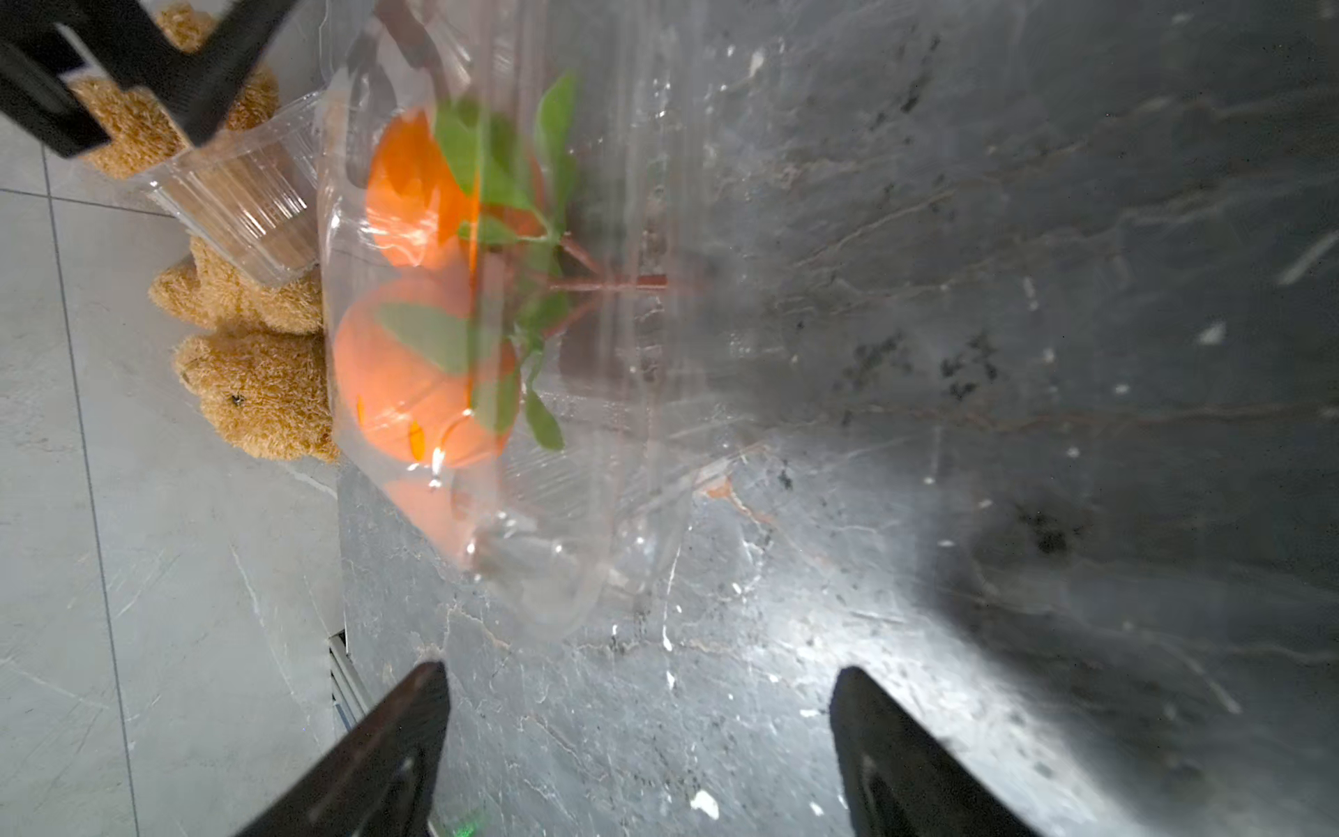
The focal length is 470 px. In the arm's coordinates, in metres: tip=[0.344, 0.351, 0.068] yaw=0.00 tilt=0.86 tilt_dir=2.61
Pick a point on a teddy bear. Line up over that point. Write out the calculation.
Teddy bear: at (253, 367)
Where the gripper would land: (780, 602)
Offset right in the picture ~ -0.413 m
Offset up in the picture ~ 0.066 m
Picture right, in the arm's axes = (cos(yaw), sin(yaw)) = (cos(0.00), sin(0.00)) = (1.000, 0.000)
Picture up, in the arm's axes = (-sin(yaw), cos(yaw)) = (0.000, 1.000)
Move = offset right * picture right + offset up * picture up = -0.413 * (1.000, 0.000) + 0.066 * (0.000, 1.000) = (-0.413, 0.066) m
Target = tip + move = (0.344, 0.351) + (-0.413, 0.066) = (-0.069, 0.417) m
Distance to move = sqrt((-0.413)**2 + 0.066**2) = 0.418 m
Lined up before the move (within 0.02 m)? 0.418 >= 0.02, so no
